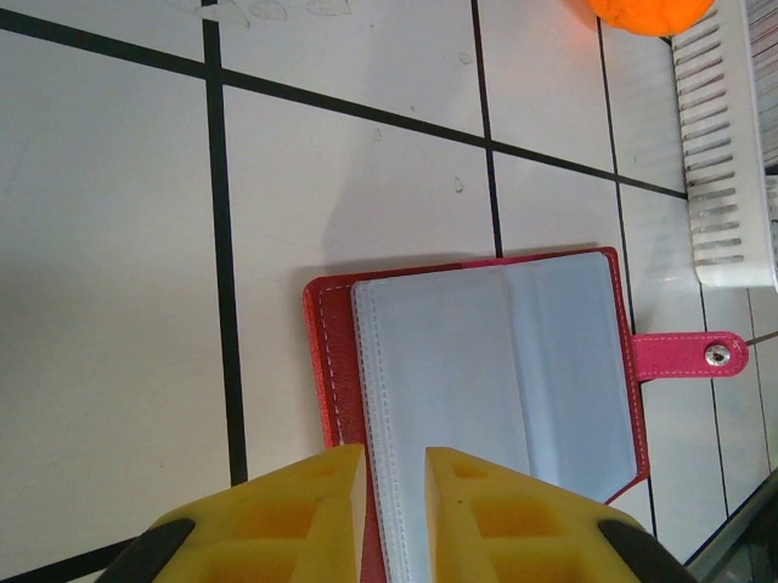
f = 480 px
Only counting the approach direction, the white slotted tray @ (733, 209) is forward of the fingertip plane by 197 mm.
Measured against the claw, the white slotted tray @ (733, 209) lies right.
